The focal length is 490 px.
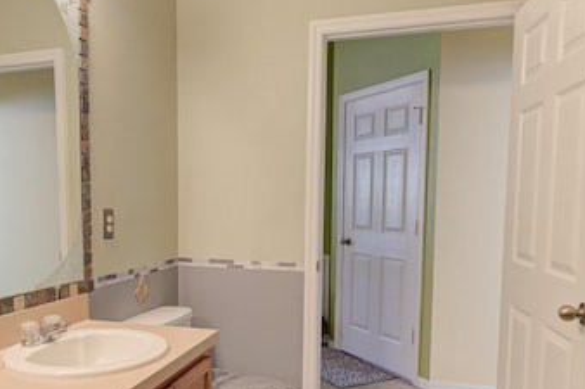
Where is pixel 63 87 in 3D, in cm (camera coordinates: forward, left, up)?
(159, 78, 36)

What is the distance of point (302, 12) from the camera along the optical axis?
7.55 ft

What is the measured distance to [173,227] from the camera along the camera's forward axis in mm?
2390

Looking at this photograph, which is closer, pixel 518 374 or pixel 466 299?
pixel 518 374

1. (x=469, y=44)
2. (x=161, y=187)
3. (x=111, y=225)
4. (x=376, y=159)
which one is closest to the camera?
(x=111, y=225)

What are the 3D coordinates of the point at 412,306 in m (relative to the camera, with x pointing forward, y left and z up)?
(3.18, -0.75, -0.72)

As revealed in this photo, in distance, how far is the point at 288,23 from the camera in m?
2.31

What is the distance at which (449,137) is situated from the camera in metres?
3.03

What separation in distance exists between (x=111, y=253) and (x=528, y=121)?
5.45 feet

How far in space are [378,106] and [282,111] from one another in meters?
1.39

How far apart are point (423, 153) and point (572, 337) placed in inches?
69.6

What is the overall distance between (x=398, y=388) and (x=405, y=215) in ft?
3.63

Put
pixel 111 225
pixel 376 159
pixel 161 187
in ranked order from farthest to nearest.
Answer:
pixel 376 159 > pixel 161 187 > pixel 111 225

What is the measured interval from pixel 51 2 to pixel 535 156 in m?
1.74

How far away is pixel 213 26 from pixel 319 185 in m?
0.93

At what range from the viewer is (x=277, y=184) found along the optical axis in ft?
7.69

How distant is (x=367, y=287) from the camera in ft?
11.7

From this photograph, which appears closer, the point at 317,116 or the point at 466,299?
the point at 317,116

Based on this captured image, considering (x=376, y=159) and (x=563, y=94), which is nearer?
(x=563, y=94)

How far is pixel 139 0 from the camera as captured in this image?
6.79 feet

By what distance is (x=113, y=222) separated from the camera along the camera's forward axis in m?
1.88

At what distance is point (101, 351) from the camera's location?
1.47 meters

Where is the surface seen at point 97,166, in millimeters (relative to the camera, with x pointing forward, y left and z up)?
(1786, 739, 103)
